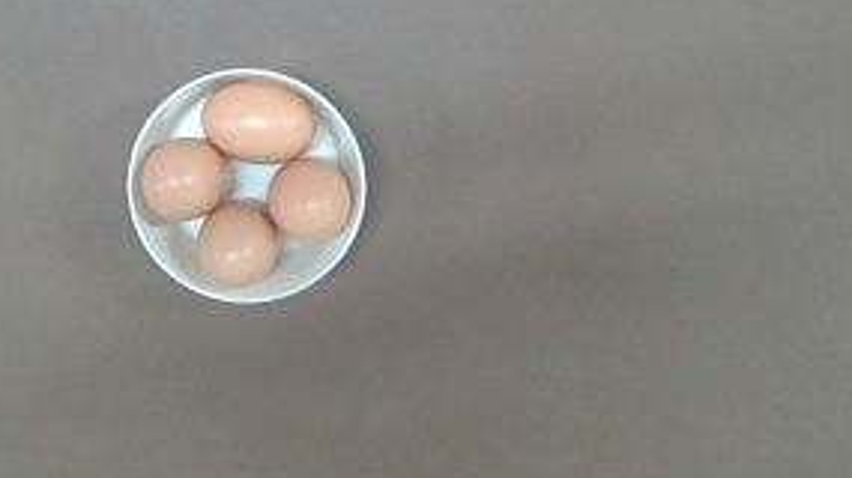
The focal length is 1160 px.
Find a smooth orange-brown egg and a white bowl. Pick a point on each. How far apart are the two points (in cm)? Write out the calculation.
Smooth orange-brown egg: pixel (309, 195), depth ≈ 57.3 cm
White bowl: pixel (303, 264), depth ≈ 58.4 cm
Difference in the image plane ≈ 3.5 cm
Depth difference = 58.4 - 57.3 = 1.1 cm
Total distance = √(difference in the image plane² + depth difference²) = √(3.5² + 1.1²) = 3.7 cm
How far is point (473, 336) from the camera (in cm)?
63.5
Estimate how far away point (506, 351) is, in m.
0.635
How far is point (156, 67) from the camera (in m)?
0.616
